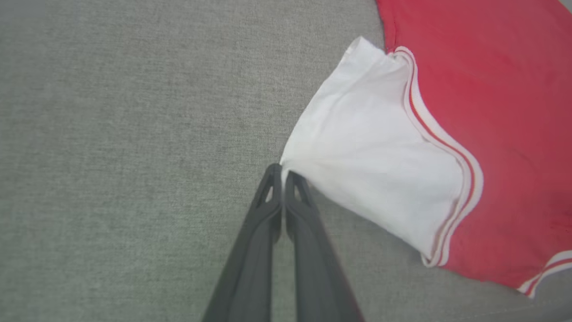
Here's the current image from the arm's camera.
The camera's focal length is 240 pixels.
<question>camera to pixel (480, 291) distance pls
Measure in inches.</question>
<answer>5.7 in</answer>
<question>What is the distance between the camera and pixel (412, 66)? Measure in inches.</question>
<answer>7.1 in</answer>
<question>How far does pixel (277, 119) lie from the point of view of this shot? Measure in inches.</question>
<answer>5.9 in</answer>
<question>Which is further into the scene, the garment at (371, 146) or pixel (101, 181)?</question>
<answer>the garment at (371, 146)</answer>
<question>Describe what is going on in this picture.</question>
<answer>A dark two-fingered gripper reaches in from the bottom of the view, with its tips at a corner of a piece of cloth. The cloth is red and white with striped trim, and it lies on a plain grey woven-looking surface.</answer>
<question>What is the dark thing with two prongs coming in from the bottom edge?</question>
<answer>A gripper</answer>
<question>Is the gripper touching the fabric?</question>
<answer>Yes, at its tips.</answer>
